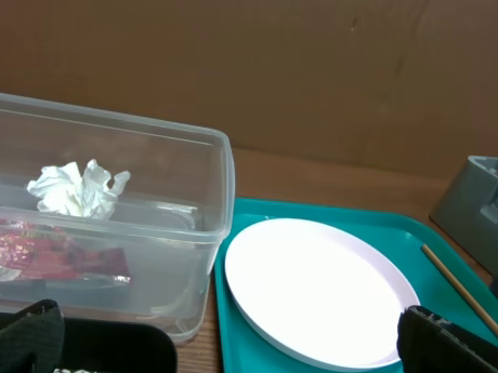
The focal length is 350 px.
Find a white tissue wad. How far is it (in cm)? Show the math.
Position in the image: (74, 195)
Endpoints: (30, 180), (120, 192)
Size in pixels = sqrt((120 - 30)**2 + (192 - 180)**2) = 91 px
True size ~ 9.1 cm
Depth = focal length * true size / size in pixels = 350 * 9.1 / 91 = 35.0 cm
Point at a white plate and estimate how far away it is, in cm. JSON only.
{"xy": [322, 292], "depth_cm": 33.8}
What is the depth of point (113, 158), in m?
0.384
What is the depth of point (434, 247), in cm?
44.6
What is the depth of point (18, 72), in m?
0.543
